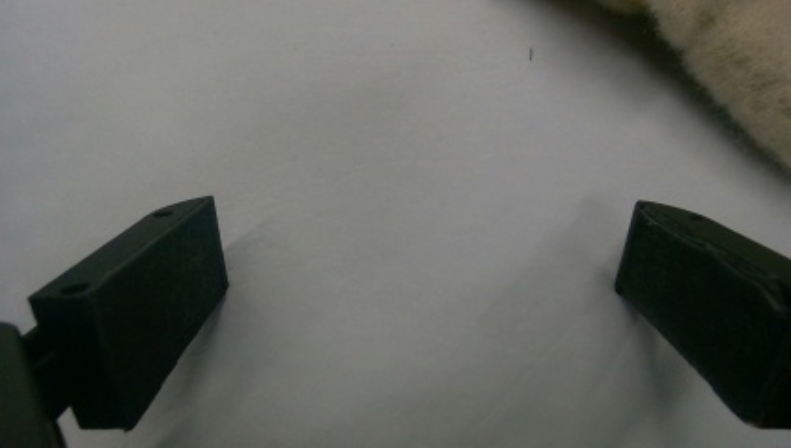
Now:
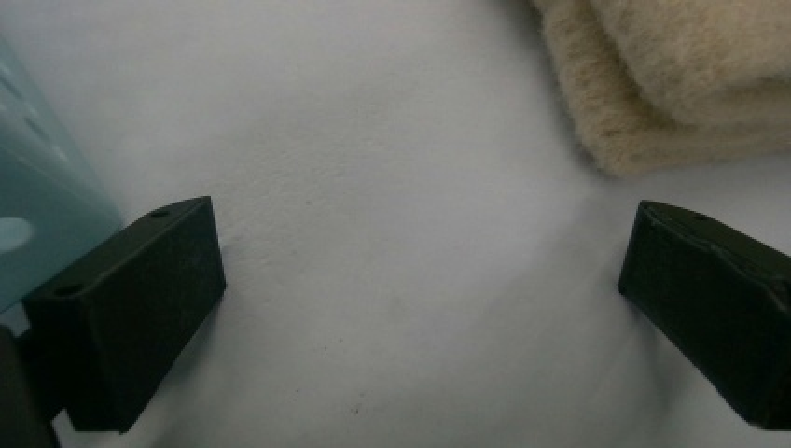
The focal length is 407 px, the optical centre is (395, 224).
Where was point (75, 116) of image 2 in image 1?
out of view
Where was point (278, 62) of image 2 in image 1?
[174, 148]
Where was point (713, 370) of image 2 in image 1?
on the gripper
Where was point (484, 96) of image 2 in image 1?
[398, 182]
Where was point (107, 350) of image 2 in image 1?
on the gripper
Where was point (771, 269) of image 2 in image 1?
on the gripper
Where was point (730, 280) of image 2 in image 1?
on the gripper
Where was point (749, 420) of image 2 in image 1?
on the gripper
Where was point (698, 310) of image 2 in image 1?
on the gripper
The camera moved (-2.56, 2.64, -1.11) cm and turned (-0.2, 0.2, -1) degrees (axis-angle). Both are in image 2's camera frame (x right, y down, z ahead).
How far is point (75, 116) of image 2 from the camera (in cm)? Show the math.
Match in image 1: out of view, so can't triangulate
Estimated depth ≈ 11.3 cm
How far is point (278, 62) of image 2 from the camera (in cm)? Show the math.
Match in image 1: (174, 148)
Lens distortion: small
With the camera's turn undone = (174, 148) rotated by (0.2, -0.2, 1) degrees = (173, 143)
Disparity in x = 173 − 278 = -105 px
Pixels from centre = 173 − 395 = -222 px
Depth = (focal length × move right − pixels from centre × move ahead) ÷ disparity = (407 × (-2.56) − (-222) × (-1.11)) ÷ (-105) = (-1041.92 − 246.42) ÷ (-105) = -1288.34 ÷ (-105) = 12.3 cm
